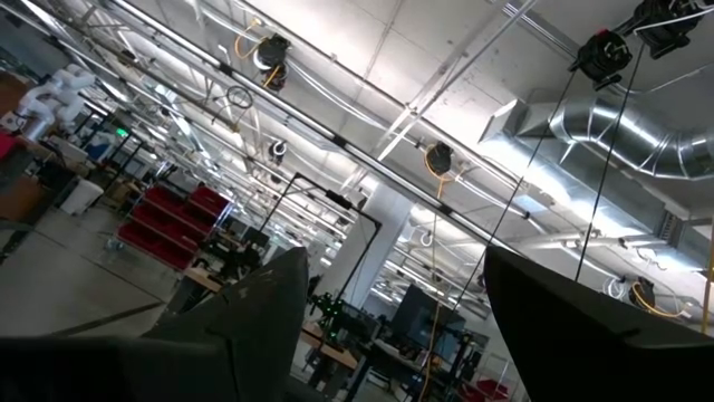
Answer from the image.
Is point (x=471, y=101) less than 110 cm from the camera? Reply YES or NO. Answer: NO
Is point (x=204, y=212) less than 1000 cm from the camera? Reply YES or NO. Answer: YES
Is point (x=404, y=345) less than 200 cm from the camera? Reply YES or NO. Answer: NO
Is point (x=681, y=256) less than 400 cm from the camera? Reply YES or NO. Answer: YES
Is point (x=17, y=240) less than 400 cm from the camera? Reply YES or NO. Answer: YES
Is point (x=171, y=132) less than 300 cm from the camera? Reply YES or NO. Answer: NO
